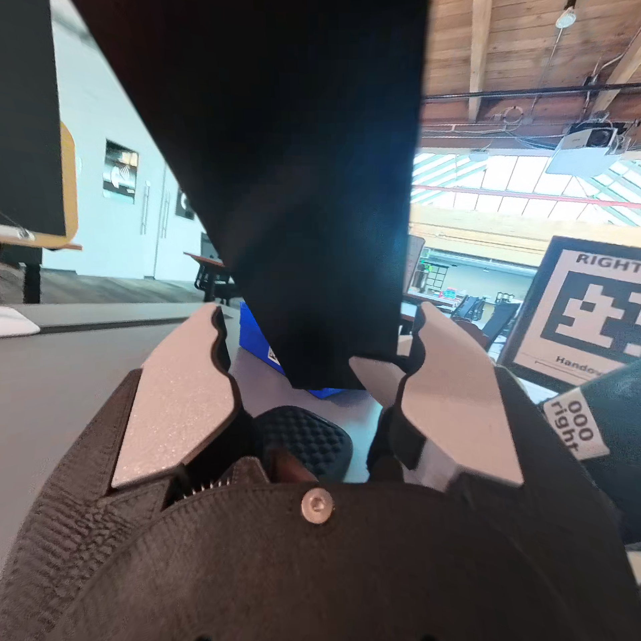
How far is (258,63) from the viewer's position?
6.1 cm

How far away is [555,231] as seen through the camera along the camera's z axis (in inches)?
191.76

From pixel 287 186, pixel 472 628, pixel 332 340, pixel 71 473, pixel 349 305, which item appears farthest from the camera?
pixel 332 340

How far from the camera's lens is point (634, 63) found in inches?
89.83

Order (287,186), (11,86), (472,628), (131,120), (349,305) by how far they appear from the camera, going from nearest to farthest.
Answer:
(472,628), (287,186), (349,305), (11,86), (131,120)

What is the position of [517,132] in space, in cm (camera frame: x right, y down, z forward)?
(247.4, -236.1, 337.5)

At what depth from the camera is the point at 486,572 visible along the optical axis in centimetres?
4.1

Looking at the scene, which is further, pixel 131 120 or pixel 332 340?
pixel 131 120

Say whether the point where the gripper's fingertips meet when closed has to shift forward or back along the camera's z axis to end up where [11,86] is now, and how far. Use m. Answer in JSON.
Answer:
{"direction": "forward", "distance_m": 0.280}

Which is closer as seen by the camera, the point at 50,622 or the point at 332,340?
the point at 50,622

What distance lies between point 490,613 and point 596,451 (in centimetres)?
17.8

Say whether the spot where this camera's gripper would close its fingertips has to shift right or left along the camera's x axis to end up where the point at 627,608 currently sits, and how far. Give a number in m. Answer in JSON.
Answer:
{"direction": "right", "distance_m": 0.048}

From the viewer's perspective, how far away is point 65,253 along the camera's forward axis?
147.79 inches

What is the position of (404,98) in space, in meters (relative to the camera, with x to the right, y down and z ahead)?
(0.019, -0.051, 0.062)

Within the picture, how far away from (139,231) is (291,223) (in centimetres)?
547.7

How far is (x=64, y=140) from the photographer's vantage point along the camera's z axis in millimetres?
481

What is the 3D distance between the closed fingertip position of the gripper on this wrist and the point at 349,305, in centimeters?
2.6

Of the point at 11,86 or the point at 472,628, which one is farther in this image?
the point at 11,86

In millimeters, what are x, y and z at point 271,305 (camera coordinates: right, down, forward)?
(-23, -7, 130)

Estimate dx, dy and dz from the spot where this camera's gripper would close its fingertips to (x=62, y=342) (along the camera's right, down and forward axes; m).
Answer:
(-0.429, 0.046, 0.304)

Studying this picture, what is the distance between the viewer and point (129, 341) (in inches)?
20.16

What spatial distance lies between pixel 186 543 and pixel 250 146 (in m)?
0.09

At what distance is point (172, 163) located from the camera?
0.08 metres

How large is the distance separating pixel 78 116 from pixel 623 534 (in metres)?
5.43

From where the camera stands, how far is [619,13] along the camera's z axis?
2201 millimetres

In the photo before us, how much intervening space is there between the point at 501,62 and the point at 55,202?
425.0 cm

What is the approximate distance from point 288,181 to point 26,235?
59.2 centimetres
